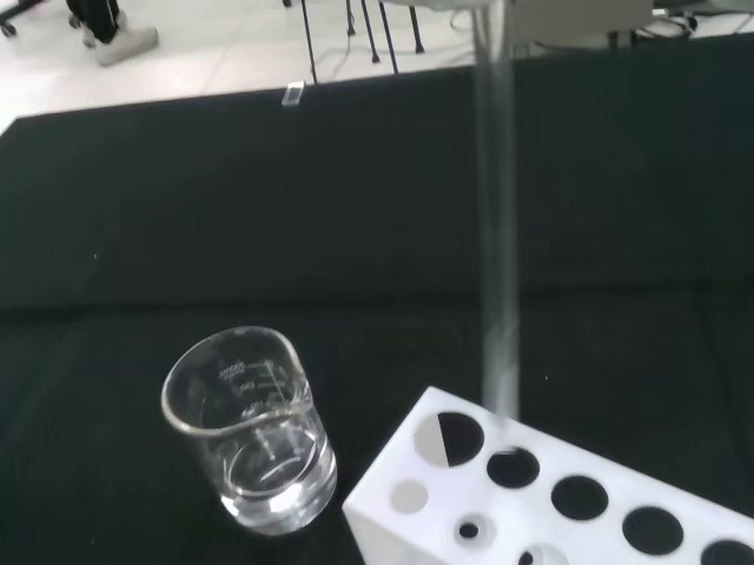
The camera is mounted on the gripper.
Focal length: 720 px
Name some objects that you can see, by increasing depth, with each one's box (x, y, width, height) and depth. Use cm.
1. white test tube rack: [343, 387, 411, 178]; 28.6 cm
2. glass beaker: [161, 327, 176, 209]; 40.1 cm

